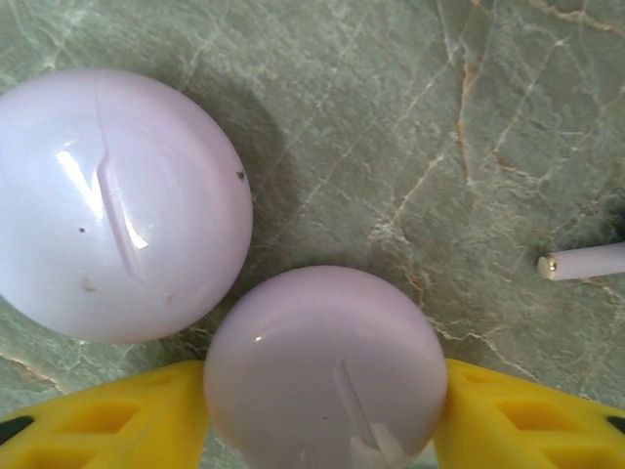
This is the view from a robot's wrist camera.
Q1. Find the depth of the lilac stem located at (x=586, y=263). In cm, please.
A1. Roughly 8.0 cm.

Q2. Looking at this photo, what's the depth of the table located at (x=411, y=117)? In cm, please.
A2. Around 7.6 cm.

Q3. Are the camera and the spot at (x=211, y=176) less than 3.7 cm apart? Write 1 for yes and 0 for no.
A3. 0

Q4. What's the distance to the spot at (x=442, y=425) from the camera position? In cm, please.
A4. It's 8.1 cm away.

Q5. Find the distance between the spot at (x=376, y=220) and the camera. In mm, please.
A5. 82 mm, roughly.

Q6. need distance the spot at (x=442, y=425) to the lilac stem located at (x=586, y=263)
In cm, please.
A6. I'd say 4.6 cm.

